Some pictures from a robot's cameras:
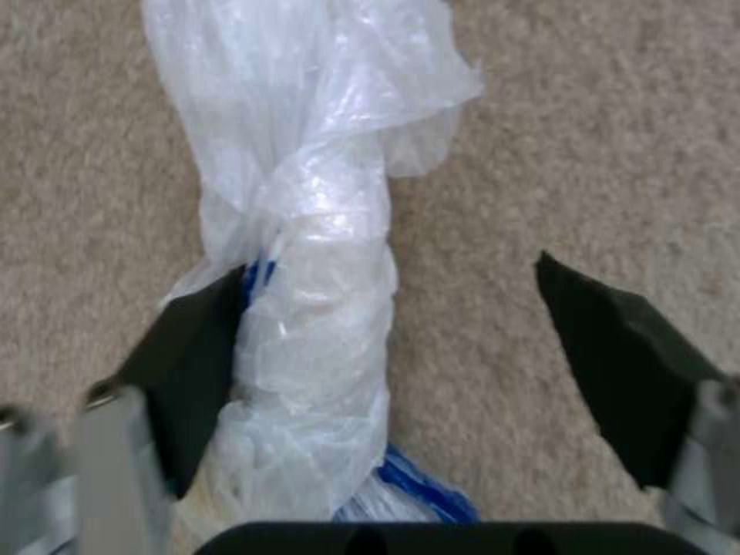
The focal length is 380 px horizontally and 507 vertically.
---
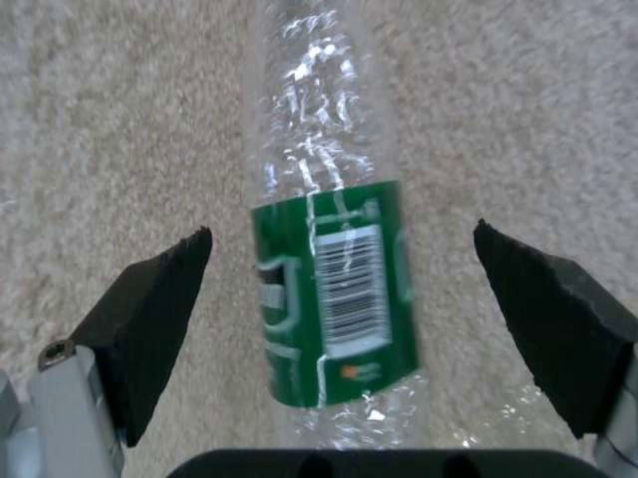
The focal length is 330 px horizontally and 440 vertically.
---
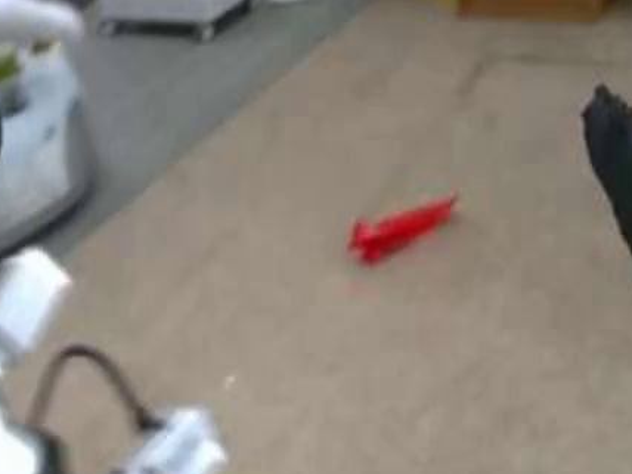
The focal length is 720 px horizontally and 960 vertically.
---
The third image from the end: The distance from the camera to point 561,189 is five inches.
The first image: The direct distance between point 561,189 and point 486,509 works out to four inches.
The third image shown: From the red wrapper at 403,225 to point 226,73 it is forty inches.
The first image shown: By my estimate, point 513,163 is five inches from the camera.
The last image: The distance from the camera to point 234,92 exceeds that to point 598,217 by twenty-eight inches.
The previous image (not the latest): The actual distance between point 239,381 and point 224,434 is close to one inch.
